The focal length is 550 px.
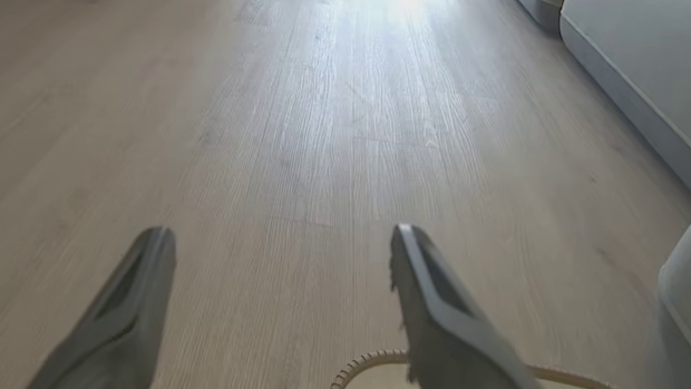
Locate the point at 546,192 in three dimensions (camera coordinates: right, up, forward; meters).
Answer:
(0.385, 0.005, 1.086)

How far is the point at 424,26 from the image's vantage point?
1840 mm

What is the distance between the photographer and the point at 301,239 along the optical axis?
2.826ft

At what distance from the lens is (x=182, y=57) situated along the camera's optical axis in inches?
54.11

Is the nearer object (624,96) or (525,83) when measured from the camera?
(624,96)

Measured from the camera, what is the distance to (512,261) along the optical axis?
0.897 metres

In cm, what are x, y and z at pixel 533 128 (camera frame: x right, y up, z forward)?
(43.6, 15.5, 131.3)

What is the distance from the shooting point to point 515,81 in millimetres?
1537

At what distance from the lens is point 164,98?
46.40 inches

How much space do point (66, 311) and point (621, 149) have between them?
46.83 inches

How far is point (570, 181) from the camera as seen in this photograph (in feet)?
3.726

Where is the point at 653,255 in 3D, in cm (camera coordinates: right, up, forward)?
(52.1, -10.4, 96.7)

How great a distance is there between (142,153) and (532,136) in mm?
853

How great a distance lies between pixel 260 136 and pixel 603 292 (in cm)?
66.9

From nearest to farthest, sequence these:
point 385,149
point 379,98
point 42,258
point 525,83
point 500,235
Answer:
1. point 42,258
2. point 500,235
3. point 385,149
4. point 379,98
5. point 525,83

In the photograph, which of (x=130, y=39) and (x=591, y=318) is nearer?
(x=591, y=318)

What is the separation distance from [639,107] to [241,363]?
1.097m

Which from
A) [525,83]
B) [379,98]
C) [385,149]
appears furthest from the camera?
[525,83]

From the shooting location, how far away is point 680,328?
66.4 cm

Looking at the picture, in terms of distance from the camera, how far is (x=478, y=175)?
1105 millimetres

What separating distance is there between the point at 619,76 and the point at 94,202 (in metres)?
1.236

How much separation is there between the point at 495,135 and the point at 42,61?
1081mm

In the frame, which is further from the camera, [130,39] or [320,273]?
[130,39]
